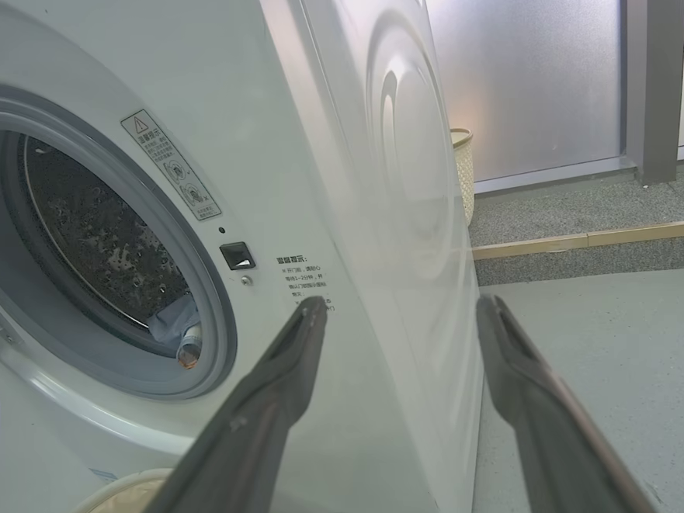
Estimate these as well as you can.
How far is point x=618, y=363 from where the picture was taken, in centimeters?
58.2 centimeters

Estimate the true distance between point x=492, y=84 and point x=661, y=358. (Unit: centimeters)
72.9 centimeters

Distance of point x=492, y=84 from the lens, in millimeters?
922 millimeters

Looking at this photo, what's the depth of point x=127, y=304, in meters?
0.536 meters

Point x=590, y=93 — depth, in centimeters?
85.5 centimeters

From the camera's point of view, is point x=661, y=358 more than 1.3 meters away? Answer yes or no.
no

